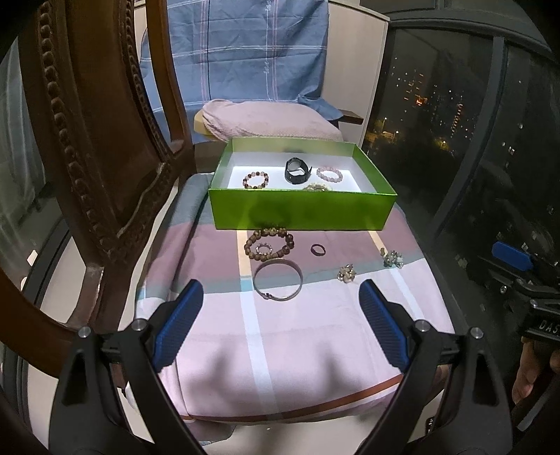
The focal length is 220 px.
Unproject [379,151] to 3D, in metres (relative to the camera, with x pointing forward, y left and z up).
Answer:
(1.121, -0.588, 0.420)

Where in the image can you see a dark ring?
(318, 249)

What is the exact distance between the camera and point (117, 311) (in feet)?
0.443

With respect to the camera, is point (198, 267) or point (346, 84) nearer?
point (198, 267)

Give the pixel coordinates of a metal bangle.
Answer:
(278, 280)

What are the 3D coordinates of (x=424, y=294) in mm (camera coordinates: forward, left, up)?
(240, -202, -101)

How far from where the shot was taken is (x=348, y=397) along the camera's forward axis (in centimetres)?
15.0

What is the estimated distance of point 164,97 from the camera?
0.897 ft

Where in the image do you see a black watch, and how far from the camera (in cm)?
(296, 171), 44.7 cm

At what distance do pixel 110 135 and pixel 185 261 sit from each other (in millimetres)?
181

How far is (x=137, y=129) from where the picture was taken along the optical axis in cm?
19.7

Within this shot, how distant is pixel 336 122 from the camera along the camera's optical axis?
2.962ft

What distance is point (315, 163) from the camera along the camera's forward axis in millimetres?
458

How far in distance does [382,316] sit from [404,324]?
0.038 feet

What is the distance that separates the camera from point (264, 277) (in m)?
0.257

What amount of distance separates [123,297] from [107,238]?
0.055 metres

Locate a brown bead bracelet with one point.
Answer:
(269, 243)

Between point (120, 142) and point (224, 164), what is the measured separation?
8.20 inches

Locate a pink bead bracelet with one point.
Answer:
[329, 174]

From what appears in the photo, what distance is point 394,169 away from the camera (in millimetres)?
1012

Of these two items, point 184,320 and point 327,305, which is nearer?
point 184,320

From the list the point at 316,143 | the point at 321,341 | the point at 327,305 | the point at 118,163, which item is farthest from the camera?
the point at 316,143

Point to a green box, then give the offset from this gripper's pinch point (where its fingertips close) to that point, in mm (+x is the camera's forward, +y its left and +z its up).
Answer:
(301, 212), offset (168, -31, 48)
